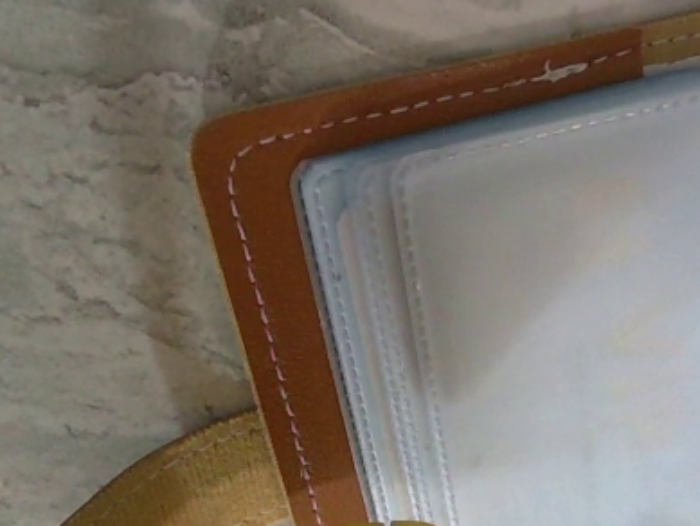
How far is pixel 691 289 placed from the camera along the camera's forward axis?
9.3 cm

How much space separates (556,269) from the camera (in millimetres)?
88

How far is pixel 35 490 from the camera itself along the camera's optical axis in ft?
0.325

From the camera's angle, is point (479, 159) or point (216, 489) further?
point (216, 489)

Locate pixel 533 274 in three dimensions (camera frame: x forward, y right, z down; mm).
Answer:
(89, 23, 2)

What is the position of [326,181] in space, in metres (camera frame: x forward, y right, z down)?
(0.083, -0.003, -0.009)

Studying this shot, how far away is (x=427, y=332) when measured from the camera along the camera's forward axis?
0.298 feet

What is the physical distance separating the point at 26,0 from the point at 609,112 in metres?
0.065

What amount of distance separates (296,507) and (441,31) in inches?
2.70

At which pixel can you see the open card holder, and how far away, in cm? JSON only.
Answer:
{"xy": [265, 276], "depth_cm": 8.8}

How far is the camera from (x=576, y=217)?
8.6 cm

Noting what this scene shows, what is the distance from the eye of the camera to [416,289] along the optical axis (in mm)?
88

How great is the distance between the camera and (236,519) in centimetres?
10.5

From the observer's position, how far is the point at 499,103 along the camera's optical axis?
8.6 centimetres

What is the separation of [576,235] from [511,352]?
0.018 meters

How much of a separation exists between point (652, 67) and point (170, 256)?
0.217ft
